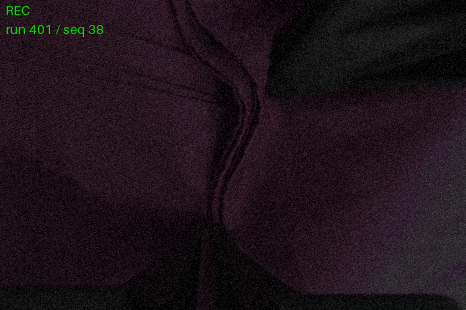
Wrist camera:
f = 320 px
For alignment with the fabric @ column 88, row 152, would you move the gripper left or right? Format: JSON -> {"result": "left"}
